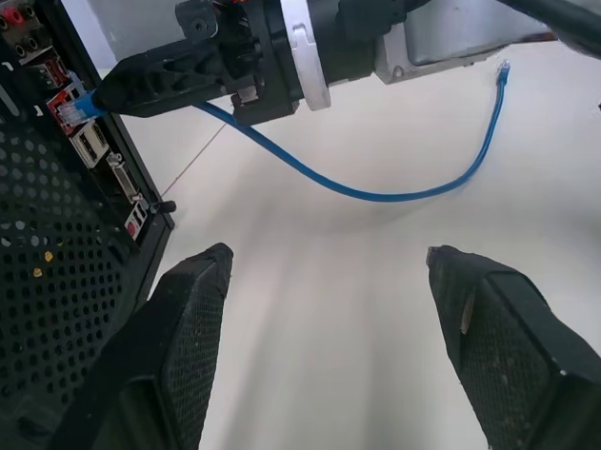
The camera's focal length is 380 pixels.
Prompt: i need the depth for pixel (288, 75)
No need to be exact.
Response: Somewhere near 16 cm.

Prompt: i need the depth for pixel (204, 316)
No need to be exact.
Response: Somewhere near 8 cm.

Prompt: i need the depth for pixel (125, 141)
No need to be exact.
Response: Somewhere near 25 cm.

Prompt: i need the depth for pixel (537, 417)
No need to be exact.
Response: Somewhere near 6 cm.

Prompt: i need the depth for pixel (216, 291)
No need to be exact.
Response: Somewhere near 9 cm.

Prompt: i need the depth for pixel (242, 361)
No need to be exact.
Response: Somewhere near 21 cm.

